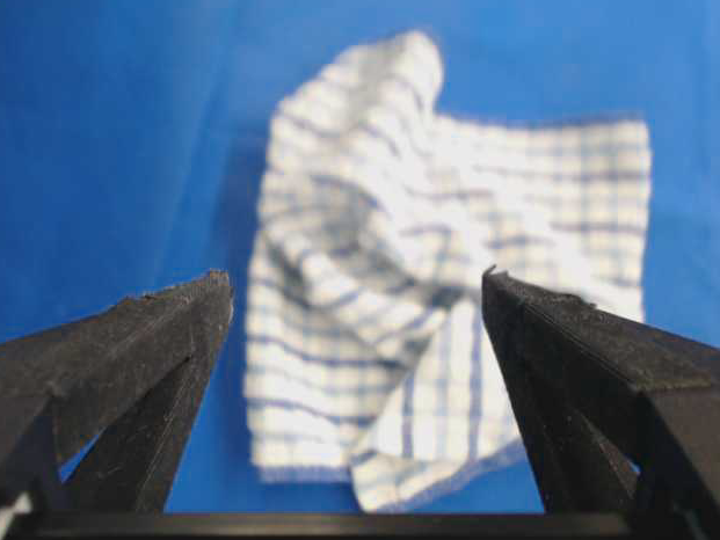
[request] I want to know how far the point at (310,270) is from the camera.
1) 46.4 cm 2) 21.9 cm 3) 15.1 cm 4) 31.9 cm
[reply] 4) 31.9 cm
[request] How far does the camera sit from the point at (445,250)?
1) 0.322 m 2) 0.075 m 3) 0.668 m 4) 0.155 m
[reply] 1) 0.322 m
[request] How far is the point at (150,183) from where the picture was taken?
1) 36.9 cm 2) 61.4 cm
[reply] 1) 36.9 cm
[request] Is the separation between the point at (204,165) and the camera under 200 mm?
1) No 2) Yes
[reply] 1) No
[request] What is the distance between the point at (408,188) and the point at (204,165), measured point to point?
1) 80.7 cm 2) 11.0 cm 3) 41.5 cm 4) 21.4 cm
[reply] 2) 11.0 cm
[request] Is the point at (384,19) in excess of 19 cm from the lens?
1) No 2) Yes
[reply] 2) Yes
